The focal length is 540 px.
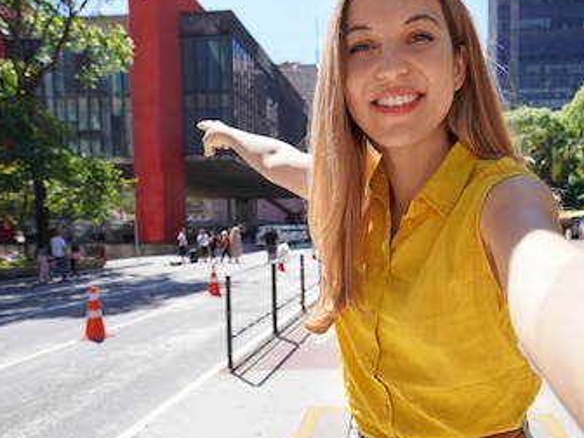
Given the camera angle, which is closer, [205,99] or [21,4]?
[21,4]

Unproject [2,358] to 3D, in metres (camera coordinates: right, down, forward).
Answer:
(-4.08, 2.04, 8.29)

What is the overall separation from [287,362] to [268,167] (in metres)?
4.76

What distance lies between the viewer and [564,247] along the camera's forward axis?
0.89 metres

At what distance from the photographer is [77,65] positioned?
43408 millimetres

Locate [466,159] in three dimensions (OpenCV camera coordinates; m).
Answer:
(0.44, -0.15, 1.31)

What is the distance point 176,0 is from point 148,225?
14.7 meters

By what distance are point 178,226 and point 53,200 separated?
32.8ft

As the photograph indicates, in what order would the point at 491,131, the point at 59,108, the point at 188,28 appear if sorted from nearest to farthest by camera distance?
the point at 491,131 < the point at 188,28 < the point at 59,108

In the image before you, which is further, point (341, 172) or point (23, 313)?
point (23, 313)

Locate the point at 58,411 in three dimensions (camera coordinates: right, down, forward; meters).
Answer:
(-2.29, 1.93, 5.63)

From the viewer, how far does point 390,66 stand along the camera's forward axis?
135 cm

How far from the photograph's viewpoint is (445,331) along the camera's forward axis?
3.72 feet

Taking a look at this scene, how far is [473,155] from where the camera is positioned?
133 centimetres

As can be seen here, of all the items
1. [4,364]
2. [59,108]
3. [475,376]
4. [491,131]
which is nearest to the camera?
[475,376]

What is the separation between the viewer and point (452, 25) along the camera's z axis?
1.46 meters

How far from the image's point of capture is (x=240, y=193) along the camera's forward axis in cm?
6227

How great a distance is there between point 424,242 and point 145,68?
36.2 metres

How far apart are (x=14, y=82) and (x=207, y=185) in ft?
88.5

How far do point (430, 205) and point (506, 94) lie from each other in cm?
88

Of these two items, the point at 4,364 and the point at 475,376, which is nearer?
the point at 475,376

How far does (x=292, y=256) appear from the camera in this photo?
105ft

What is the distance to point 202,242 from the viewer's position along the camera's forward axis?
96.7ft
